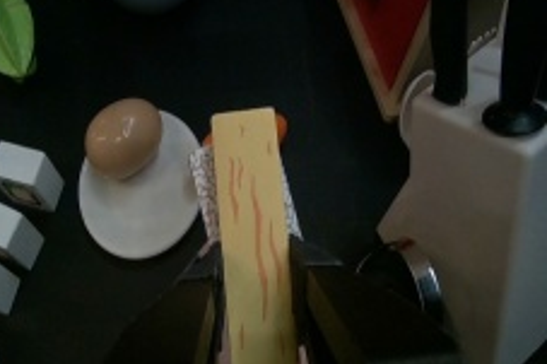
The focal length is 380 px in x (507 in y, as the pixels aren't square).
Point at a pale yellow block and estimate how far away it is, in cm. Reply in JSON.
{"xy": [251, 232], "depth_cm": 13.1}
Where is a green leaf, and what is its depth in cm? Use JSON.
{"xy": [3, 30], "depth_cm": 31.2}
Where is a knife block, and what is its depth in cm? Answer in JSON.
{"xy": [497, 174], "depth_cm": 18.5}
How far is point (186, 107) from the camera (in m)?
0.336
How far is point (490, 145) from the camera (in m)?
0.183
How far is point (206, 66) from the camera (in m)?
0.352
